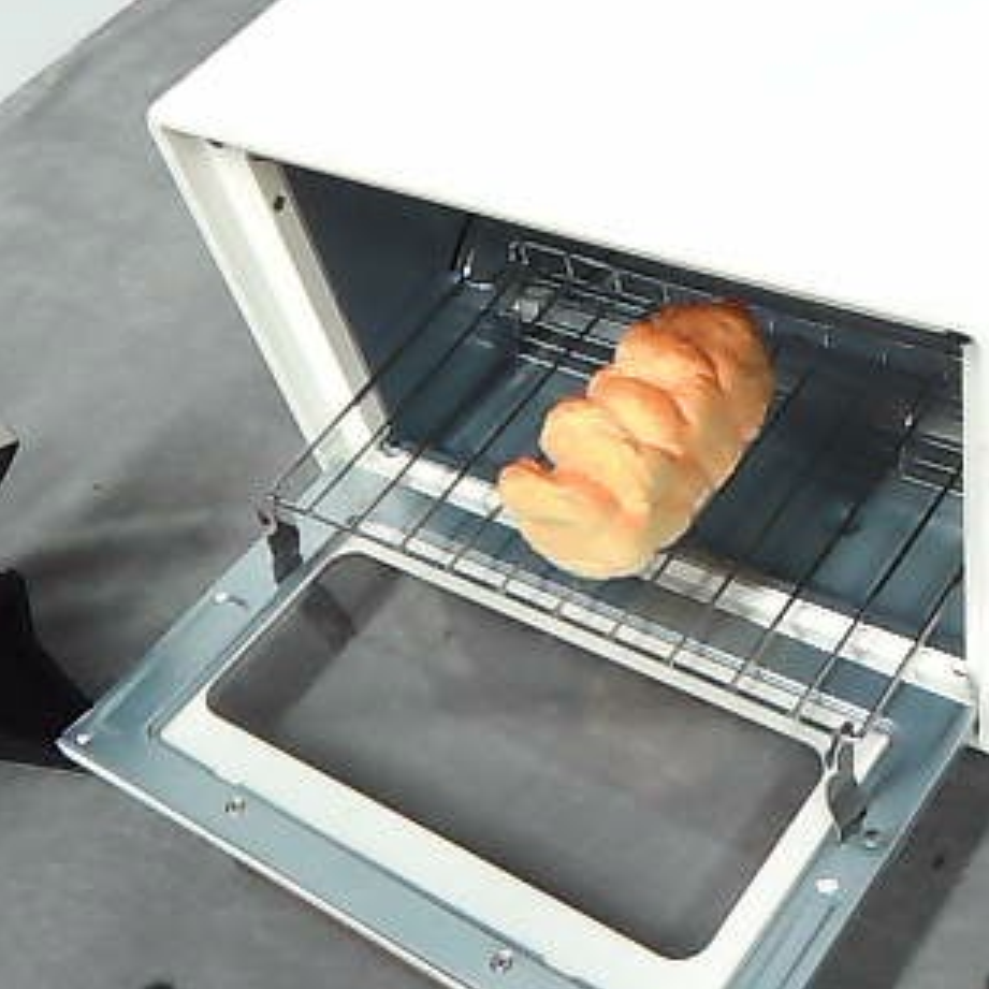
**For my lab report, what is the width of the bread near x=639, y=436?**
5.3 cm.

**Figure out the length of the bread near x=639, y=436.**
10.6 cm.

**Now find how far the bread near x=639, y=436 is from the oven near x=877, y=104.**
11.6 cm.

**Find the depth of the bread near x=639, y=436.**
45.1 cm.

